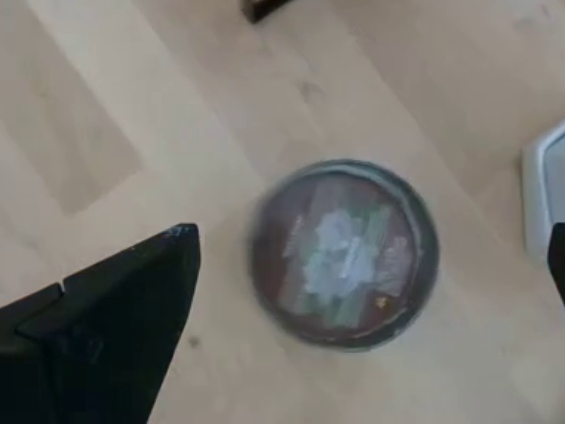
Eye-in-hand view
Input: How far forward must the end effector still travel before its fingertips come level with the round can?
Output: 2.9 in
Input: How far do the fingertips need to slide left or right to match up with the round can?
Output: 0.1 in to the left
